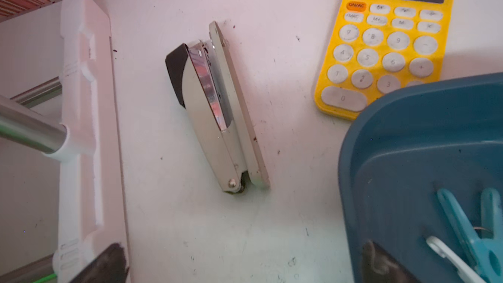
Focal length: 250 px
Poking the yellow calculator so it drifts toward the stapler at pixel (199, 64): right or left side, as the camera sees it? Right
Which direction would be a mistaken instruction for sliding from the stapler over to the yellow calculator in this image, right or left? Left
